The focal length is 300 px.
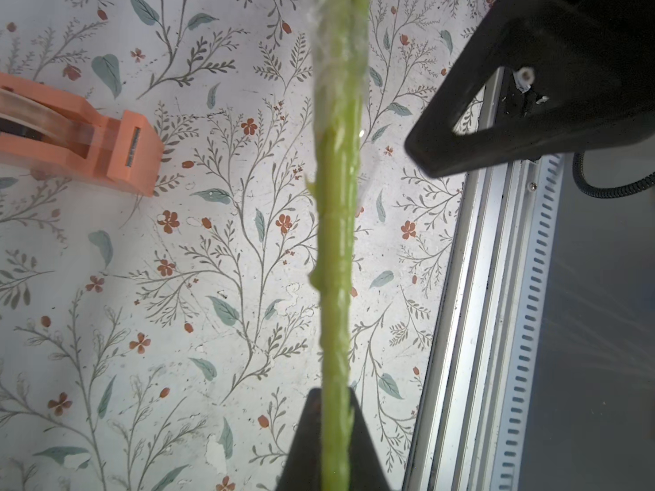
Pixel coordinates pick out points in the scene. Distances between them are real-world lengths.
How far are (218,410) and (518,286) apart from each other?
13.34 inches

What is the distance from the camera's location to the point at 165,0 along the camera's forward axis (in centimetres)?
25.3

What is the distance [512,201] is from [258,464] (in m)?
0.373

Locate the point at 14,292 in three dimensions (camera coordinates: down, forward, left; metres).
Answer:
(0.032, 0.225, 0.226)

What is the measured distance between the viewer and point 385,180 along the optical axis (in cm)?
30.4

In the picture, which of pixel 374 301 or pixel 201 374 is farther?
pixel 374 301

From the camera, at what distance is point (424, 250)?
0.315 meters

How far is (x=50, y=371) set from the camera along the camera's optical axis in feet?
0.752

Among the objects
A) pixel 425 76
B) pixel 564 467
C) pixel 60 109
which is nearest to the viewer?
pixel 60 109

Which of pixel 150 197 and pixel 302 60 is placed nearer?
pixel 150 197

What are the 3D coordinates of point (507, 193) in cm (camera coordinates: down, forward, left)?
(-5.9, 35.0, -21.8)

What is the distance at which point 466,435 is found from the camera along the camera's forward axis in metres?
0.323

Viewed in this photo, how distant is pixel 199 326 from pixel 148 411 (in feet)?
0.229

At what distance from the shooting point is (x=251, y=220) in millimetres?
268

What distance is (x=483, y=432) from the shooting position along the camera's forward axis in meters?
0.326

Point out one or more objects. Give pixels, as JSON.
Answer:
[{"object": "tape wrap", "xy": [338, 63]}, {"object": "bouquet stems", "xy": [338, 257]}]

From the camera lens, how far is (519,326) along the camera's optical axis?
34.5 cm

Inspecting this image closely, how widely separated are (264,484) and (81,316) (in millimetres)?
197
